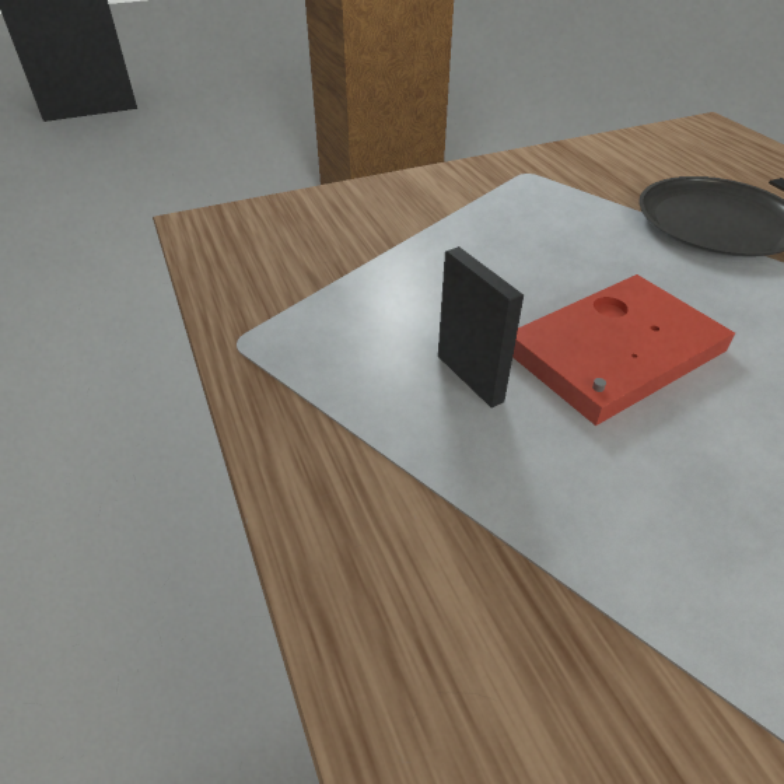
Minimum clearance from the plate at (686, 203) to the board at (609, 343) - 9.3 centimeters
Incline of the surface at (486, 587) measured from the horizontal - 0 deg
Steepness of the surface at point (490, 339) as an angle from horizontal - 90 deg
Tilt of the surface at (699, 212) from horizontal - 0 deg
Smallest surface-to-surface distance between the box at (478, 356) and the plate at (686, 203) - 28.3 centimeters
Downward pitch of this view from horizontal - 44 deg
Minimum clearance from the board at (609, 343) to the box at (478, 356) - 3.9 centimeters
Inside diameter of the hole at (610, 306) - 2.9 centimeters
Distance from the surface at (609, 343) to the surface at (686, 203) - 30.6 centimeters
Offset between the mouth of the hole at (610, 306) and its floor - 0.8 centimeters
